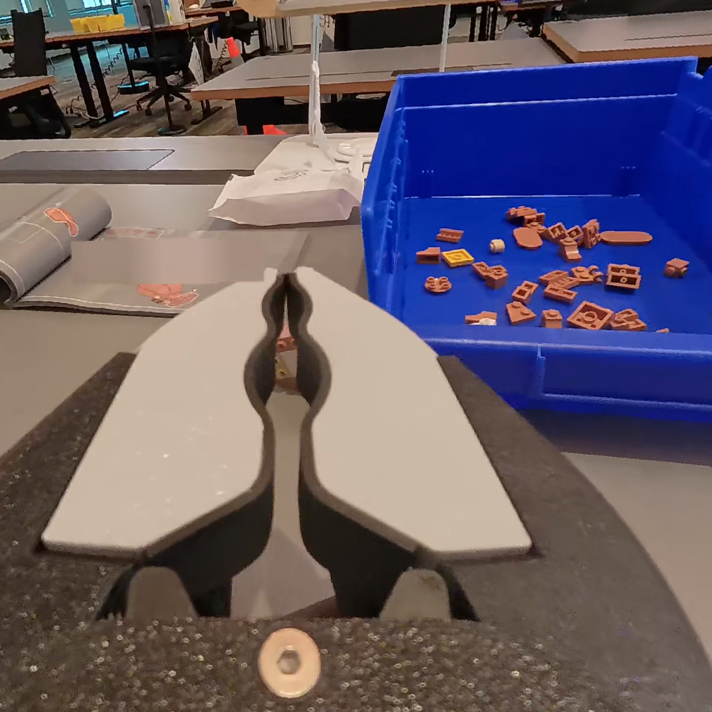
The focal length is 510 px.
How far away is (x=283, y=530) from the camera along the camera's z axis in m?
0.20

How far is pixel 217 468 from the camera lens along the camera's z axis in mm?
73

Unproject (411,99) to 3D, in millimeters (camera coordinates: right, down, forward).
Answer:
(44, -214, 416)

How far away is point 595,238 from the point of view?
372 mm

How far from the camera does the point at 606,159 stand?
42.8 cm

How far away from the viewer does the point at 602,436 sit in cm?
24.2

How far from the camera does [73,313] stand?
0.32 m

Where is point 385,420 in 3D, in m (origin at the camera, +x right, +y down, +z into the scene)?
(0.004, 0.010, 0.085)

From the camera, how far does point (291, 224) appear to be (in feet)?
1.40

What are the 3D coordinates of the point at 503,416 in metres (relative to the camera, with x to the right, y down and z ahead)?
(0.023, 0.009, 0.089)

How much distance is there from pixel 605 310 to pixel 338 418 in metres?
0.26

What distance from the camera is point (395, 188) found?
30.2 cm

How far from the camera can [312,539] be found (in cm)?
7.9
